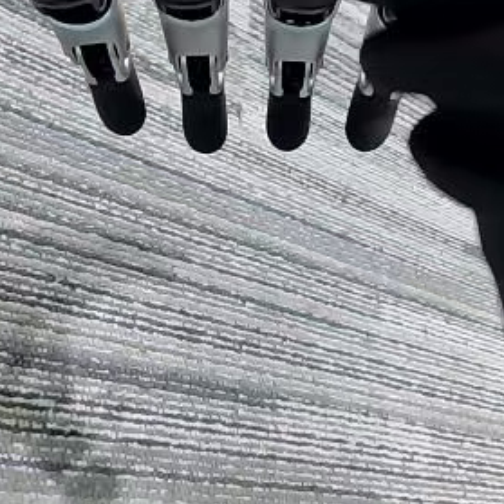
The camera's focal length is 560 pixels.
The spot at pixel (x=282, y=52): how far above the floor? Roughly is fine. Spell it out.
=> Twenty centimetres
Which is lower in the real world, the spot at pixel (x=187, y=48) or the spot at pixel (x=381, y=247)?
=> The spot at pixel (x=381, y=247)
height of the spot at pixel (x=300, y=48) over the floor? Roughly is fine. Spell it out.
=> Twenty centimetres
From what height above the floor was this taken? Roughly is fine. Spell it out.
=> Twenty-eight centimetres
